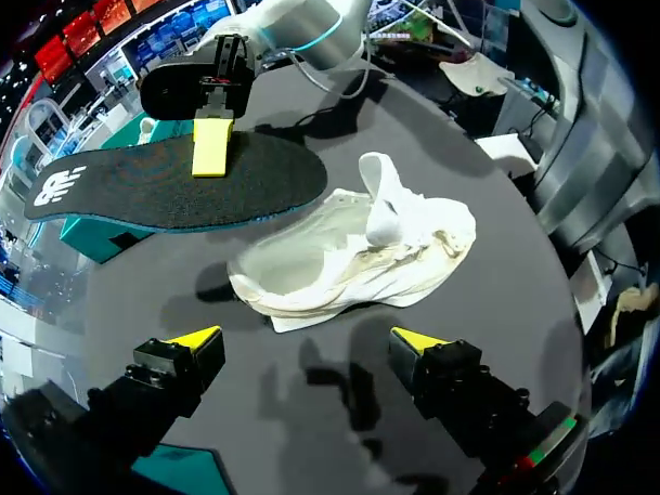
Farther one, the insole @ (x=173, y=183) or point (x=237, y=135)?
Point (x=237, y=135) is further away.
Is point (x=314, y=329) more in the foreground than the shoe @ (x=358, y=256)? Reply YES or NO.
NO.
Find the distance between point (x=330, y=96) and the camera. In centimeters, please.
Estimated at 49.4 cm.
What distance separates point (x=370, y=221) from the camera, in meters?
0.147 m, roughly.
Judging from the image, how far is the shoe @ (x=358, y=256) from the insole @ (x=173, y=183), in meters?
About 0.138 m apart.
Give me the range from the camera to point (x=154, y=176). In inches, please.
4.1 in or so.
